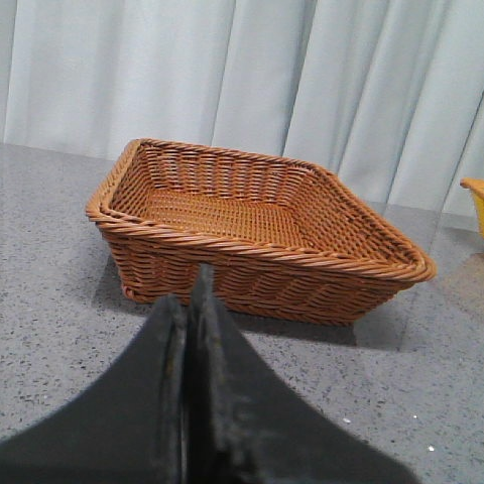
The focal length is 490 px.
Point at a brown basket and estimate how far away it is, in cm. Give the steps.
Position in the image: (298, 251)
Opposite edges: (87, 213), (423, 253)
Size in the image = √((423 − 87)² + (253 − 213)²) = 338 px
Actual size ≈ 23.5 cm
Distance = focal length × actual size / size in the image = 490 × 23.5 / 338 = 34.1 cm
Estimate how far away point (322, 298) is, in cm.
34.2
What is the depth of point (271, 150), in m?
0.785
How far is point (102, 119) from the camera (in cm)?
76.3
